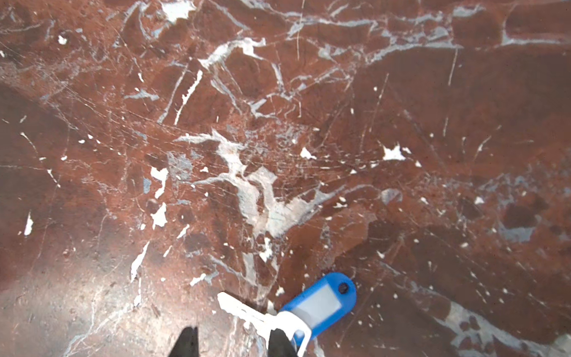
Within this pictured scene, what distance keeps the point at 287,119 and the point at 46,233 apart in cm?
16.3

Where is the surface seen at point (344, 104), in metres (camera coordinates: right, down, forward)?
(0.033, -0.041, 0.181)

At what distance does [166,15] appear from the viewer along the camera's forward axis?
0.17 metres

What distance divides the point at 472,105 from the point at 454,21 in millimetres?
49

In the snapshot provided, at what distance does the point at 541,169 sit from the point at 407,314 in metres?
0.11

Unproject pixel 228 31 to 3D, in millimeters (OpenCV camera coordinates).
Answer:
(-37, -87, 176)

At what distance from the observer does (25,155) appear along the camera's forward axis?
152 mm

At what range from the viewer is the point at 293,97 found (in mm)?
177

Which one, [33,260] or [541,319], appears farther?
[541,319]

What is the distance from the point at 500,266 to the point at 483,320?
2.9 centimetres

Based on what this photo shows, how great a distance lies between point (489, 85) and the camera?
0.632ft

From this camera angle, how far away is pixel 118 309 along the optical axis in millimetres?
153

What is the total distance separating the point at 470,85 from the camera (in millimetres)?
191

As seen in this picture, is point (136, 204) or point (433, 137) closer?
point (136, 204)

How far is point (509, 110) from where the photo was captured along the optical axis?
193 mm

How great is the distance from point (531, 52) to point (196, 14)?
0.20 metres

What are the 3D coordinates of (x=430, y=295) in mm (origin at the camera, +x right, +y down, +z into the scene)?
(78, 61, 178)

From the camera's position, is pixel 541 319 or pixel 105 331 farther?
pixel 541 319

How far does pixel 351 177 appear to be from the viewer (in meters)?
0.18

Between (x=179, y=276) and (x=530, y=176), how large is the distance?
20.7cm

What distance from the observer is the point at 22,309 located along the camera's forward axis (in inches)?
5.71
